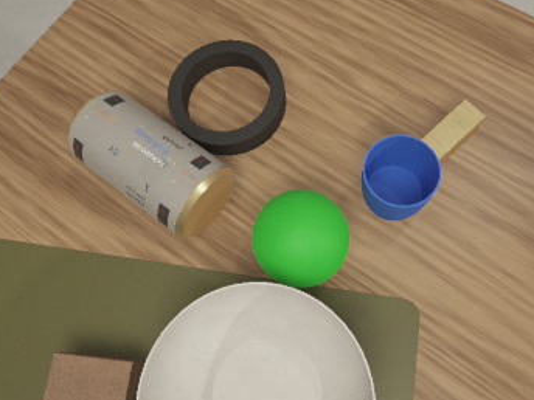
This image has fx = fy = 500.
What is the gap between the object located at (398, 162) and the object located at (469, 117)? 0.007 m
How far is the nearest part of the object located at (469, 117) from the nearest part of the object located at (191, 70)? 0.115 m
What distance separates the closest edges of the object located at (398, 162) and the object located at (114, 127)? 0.099 m
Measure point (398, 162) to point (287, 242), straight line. 0.132 m
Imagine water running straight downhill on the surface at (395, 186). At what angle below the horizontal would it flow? 0 degrees
